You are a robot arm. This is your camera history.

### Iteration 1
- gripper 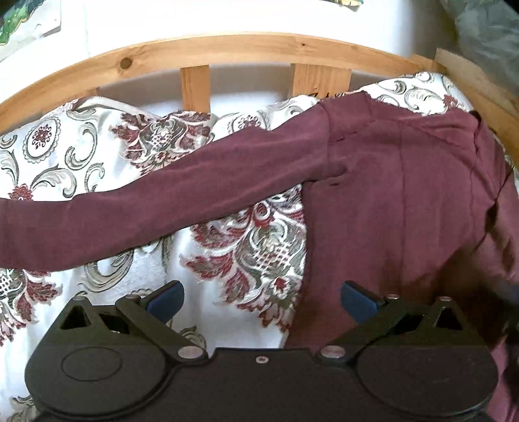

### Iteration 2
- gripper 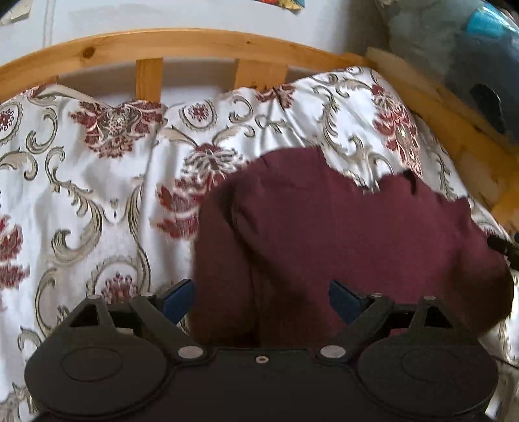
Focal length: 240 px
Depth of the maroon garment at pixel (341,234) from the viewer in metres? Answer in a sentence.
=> The camera is separated from the maroon garment at pixel (341,234) by 0.267m.
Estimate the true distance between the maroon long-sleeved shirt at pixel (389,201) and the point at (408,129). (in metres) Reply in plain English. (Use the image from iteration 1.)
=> Straight-line distance, the maroon long-sleeved shirt at pixel (389,201) to the point at (408,129): 0.126m.
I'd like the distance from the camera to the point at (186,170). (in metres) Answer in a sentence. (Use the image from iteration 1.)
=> Seen from the camera, the point at (186,170) lies at a depth of 0.266m.
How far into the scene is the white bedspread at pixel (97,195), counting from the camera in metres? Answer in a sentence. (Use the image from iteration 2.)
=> The picture puts the white bedspread at pixel (97,195) at a depth of 0.242m.
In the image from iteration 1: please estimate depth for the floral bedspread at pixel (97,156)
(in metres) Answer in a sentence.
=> The floral bedspread at pixel (97,156) appears at a camera distance of 0.273m.
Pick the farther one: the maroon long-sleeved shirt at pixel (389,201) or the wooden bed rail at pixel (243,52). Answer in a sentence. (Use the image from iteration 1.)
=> Of the maroon long-sleeved shirt at pixel (389,201) and the wooden bed rail at pixel (243,52), the camera is farther from the wooden bed rail.
